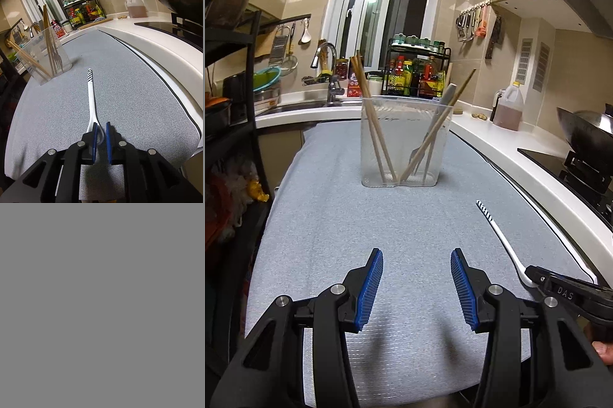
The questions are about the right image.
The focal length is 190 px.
Depth-wise, of pixel (x=287, y=106) and pixel (x=309, y=238), the nearer is pixel (x=309, y=238).
Of pixel (x=429, y=352) and pixel (x=291, y=165), the more remote from the camera is pixel (x=291, y=165).
Pixel (x=500, y=200) lies at roughly 34.9 centimeters from the camera.
Between pixel (x=533, y=161) and pixel (x=561, y=226), the one more in the foreground is pixel (x=561, y=226).
The real-world distance between pixel (x=309, y=238) and pixel (x=533, y=161) is approximately 53.9 centimeters.
Straight-line distance, pixel (x=291, y=165) to pixel (x=429, y=352): 44.5 centimeters.
